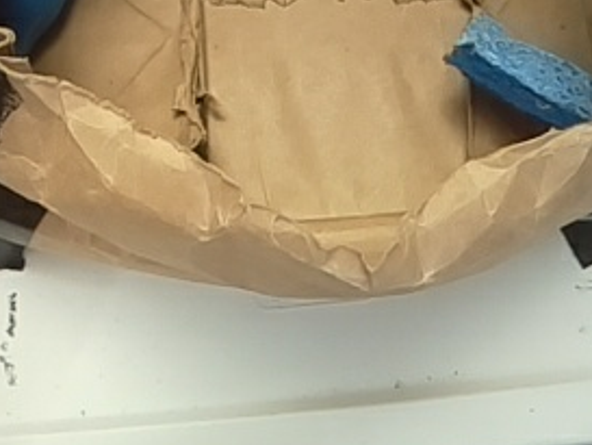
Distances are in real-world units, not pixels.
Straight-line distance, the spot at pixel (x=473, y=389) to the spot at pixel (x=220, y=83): 155 mm.
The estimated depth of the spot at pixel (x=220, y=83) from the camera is 287 mm.
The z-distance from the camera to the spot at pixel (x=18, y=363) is 269 mm.
